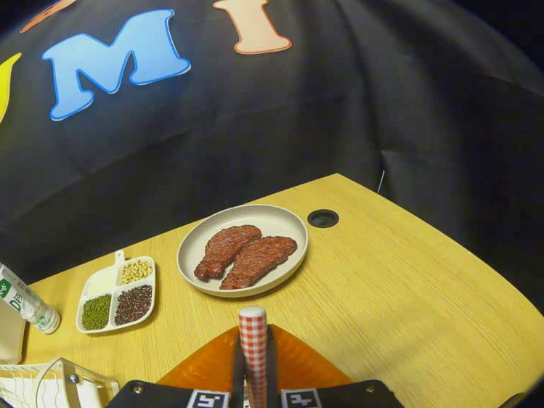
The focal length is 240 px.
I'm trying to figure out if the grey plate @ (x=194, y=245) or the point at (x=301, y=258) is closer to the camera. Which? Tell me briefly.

The point at (x=301, y=258) is nearer.

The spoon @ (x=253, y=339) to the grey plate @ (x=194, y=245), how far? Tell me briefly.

Roughly 11 inches in a straight line.

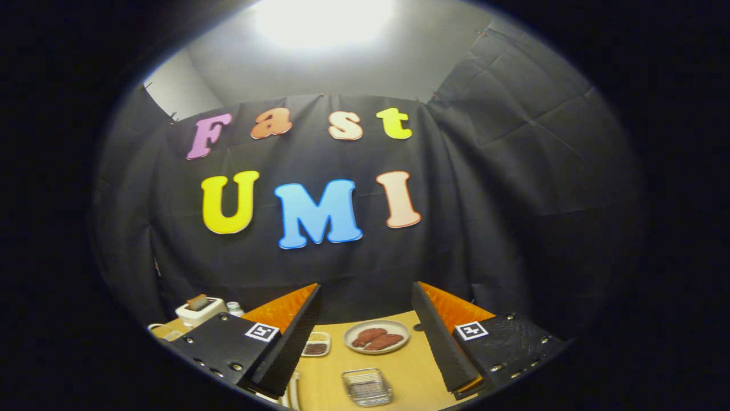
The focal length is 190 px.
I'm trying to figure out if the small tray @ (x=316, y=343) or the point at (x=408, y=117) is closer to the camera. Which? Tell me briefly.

The small tray @ (x=316, y=343) is nearer.

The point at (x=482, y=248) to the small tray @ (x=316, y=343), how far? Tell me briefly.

Roughly 31 inches in a straight line.

